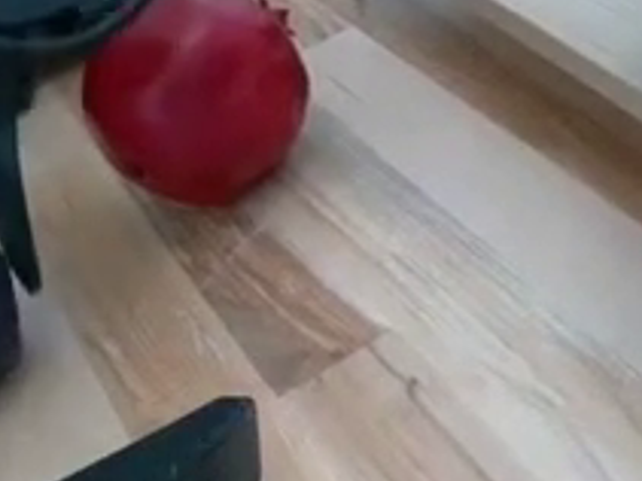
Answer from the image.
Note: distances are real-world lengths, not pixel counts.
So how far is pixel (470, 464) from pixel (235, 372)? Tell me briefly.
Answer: Best guess: 9 centimetres.
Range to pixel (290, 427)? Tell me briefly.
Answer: Roughly 30 centimetres from the viewpoint.
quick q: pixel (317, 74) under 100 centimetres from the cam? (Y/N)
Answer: Y.
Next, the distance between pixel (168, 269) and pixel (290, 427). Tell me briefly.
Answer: About 10 centimetres, straight-line.
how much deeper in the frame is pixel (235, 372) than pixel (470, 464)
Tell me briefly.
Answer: Around 5 centimetres, I think.
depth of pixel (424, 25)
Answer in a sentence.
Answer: The depth is 46 centimetres.
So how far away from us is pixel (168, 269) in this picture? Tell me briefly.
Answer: Maybe 37 centimetres.
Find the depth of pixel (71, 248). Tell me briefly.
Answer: Roughly 40 centimetres.
